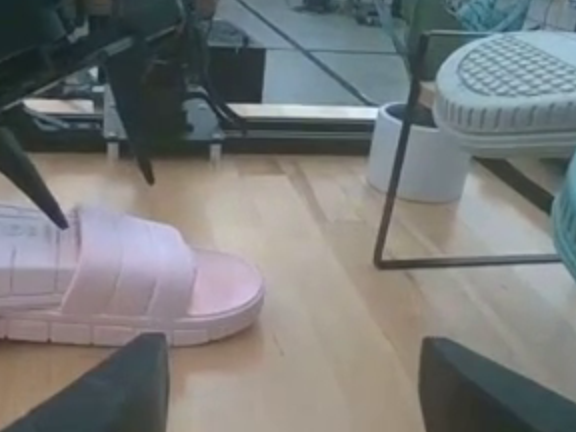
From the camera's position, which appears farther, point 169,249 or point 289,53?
point 289,53

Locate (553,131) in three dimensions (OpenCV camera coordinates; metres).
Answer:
(0.079, -0.025, 0.204)

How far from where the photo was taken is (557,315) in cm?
49.6

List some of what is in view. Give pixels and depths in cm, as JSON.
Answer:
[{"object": "pink slide", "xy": [9, 269], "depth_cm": 35.2}]

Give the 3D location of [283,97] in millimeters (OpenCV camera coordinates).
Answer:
(-28, -521, 2951)

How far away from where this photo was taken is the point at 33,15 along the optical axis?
0.337m

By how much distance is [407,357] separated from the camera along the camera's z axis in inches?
16.78

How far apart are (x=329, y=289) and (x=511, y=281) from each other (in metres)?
0.154

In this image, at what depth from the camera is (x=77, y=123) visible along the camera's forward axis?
26.96 inches

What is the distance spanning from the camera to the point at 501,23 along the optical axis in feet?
1.915

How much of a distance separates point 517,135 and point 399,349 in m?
0.253

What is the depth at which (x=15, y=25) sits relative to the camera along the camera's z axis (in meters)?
0.336

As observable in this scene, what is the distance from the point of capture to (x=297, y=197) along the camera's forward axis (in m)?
0.639

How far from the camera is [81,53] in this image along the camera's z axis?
0.372 m

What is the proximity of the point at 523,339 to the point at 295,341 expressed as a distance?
164 mm

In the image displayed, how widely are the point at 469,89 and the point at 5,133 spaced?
26.5 cm

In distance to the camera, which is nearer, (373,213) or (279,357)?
(279,357)

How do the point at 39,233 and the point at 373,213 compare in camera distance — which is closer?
the point at 39,233
